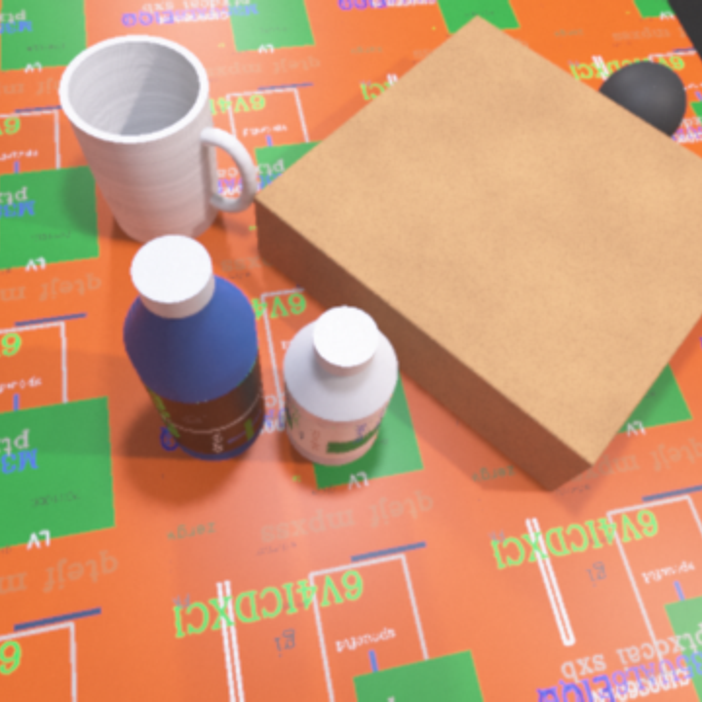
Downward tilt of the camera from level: 65°
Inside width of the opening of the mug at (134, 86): 7 centimetres
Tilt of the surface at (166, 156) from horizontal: 89°
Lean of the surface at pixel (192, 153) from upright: 2°
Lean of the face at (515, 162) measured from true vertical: 90°
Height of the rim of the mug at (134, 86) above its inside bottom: 10 centimetres
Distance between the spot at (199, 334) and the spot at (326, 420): 8 centimetres
